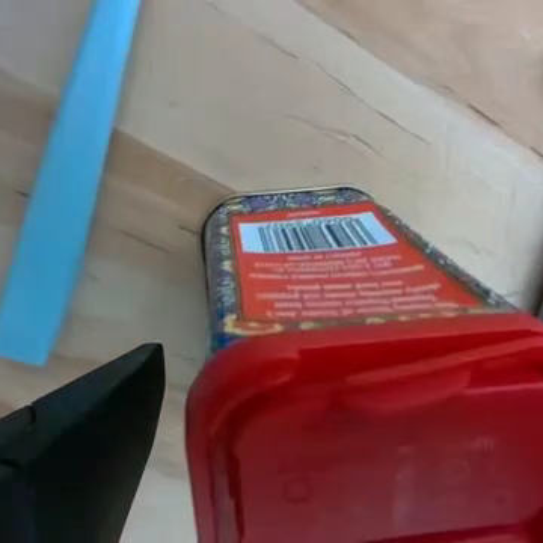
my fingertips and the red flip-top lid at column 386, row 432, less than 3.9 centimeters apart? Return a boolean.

false

